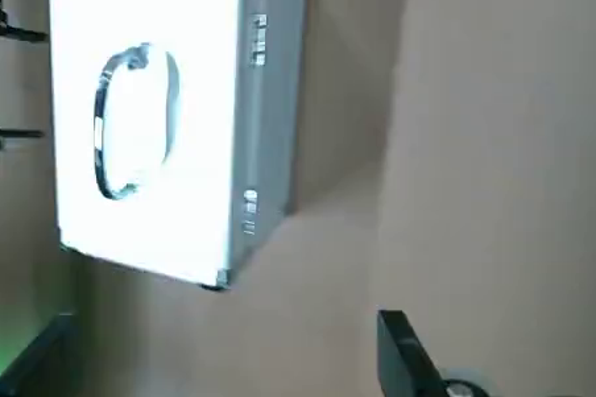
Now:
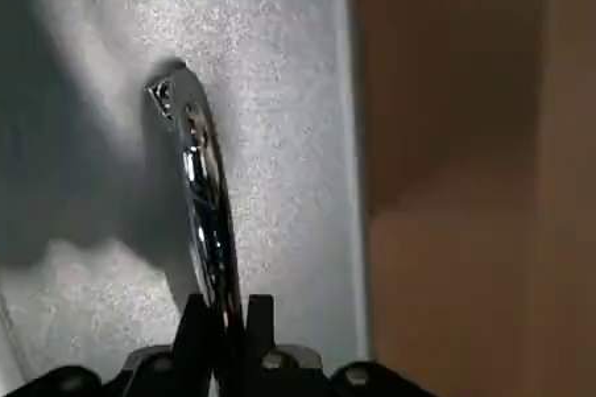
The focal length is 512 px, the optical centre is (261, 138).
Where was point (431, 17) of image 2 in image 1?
[359, 77]
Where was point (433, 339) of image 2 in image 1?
[328, 326]
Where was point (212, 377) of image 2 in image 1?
on the gripper
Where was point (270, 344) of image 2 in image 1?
on the gripper
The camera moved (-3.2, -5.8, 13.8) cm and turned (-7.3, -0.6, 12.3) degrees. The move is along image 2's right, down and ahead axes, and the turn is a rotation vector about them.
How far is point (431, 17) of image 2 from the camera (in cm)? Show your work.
In image 1: (359, 77)
Lens distortion: small
Without the rotation = (359, 77) rotated by (7.3, 0.6, -12.3) degrees = (344, -11)
Shift in x = 344 - 431 = -87 px
Pixels from centre = 344 - 261 = 83 px
Depth = (focal length * move right - pixels from centre * move ahead) / shift = (512 * (-3.2) - 83 * 13.8) / (-87) = (-1638.4 - 1145.4) / (-87) = -2783.8 / (-87) = 32.0 cm
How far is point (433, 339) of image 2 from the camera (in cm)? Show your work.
In image 1: (328, 326)
Lens distortion: small
Without the rotation = (328, 326) rotated by (7.3, 0.6, -12.3) degrees = (361, 237)
Shift in y = 237 - 339 = -102 px
Pixels from centre = 237 - 138 = 99 px
Depth = (focal length * move down - pixels from centre * move ahead) / shift = (512 * (-5.8) - 99 * 13.8) / (-102) = (-2969.6 - 1366.2) / (-102) = -4335.8 / (-102) = 42.5 cm
